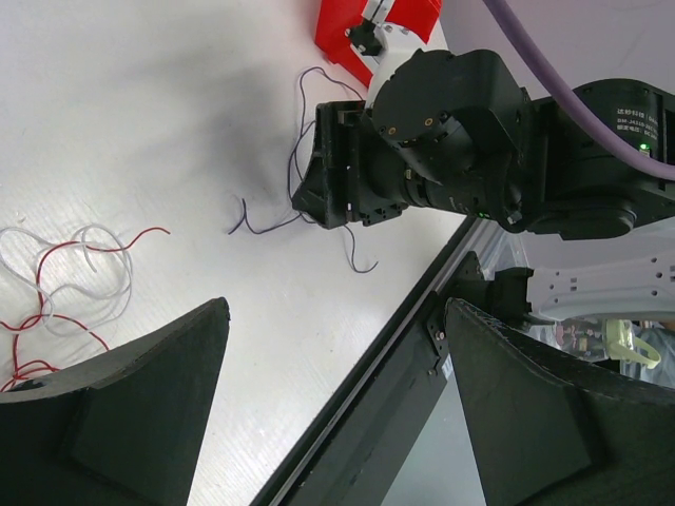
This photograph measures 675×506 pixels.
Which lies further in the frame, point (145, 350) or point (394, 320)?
point (394, 320)

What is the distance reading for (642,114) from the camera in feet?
0.71

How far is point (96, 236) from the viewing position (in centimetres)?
29.7

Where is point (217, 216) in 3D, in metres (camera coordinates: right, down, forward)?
(-0.110, -0.038, 0.370)

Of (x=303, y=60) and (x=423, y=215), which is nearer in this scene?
(x=303, y=60)

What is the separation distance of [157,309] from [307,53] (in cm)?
32.0

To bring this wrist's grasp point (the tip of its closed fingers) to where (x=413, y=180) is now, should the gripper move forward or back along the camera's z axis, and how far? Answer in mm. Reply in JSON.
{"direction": "forward", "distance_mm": 144}

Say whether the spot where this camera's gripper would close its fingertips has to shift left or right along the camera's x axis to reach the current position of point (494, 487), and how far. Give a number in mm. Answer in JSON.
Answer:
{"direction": "right", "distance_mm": 40}

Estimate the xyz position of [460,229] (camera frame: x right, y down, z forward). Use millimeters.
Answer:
(203, -51, 701)

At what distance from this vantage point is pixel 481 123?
0.676 feet

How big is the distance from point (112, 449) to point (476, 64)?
210 mm

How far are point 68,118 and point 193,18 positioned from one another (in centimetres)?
14.9

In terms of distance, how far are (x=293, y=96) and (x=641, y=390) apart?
43.3 cm

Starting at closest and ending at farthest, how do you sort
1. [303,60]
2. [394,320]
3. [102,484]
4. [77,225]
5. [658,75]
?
[102,484], [77,225], [303,60], [394,320], [658,75]

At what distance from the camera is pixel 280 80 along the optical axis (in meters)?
0.43

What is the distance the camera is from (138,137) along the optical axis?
32.2 centimetres

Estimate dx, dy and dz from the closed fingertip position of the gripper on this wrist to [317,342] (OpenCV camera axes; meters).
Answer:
(-0.023, 0.073, 0.302)

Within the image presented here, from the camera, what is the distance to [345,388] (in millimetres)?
485

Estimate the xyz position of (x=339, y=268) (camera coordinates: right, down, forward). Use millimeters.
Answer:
(-2, 10, 480)

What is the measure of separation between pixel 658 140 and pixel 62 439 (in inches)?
10.93

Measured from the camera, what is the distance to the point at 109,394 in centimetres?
7.3

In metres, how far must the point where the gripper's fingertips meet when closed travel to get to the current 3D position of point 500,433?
0.07

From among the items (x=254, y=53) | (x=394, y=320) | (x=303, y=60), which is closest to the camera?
(x=254, y=53)

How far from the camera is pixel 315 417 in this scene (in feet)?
1.46

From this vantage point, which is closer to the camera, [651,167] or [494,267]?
[651,167]

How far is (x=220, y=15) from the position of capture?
1.247ft

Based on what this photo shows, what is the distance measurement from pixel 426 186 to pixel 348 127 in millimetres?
76
